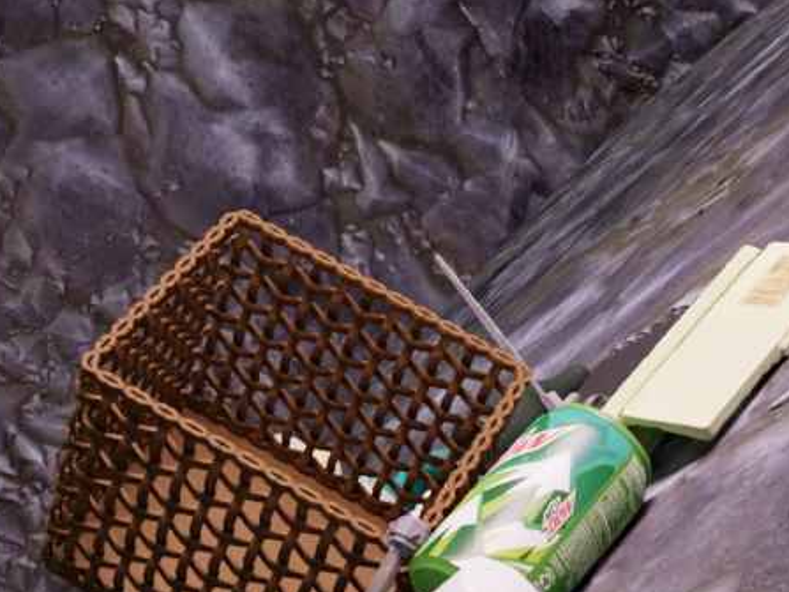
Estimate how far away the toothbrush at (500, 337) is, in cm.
135.3
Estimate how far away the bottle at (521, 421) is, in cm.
139.4
